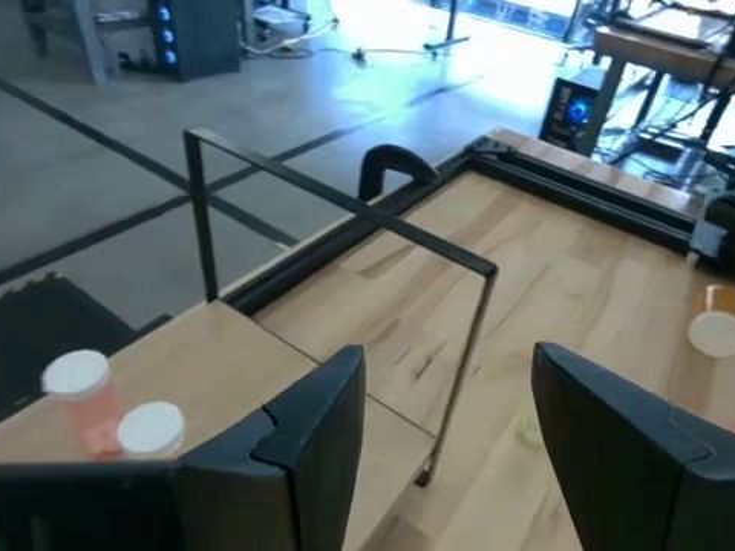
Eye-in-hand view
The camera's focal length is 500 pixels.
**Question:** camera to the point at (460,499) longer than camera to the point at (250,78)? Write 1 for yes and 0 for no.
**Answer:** 0

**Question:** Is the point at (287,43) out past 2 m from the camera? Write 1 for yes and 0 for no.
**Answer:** 1

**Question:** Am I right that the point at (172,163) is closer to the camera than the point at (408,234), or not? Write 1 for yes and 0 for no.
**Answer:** 0

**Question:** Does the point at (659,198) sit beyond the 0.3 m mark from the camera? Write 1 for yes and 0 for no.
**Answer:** 1

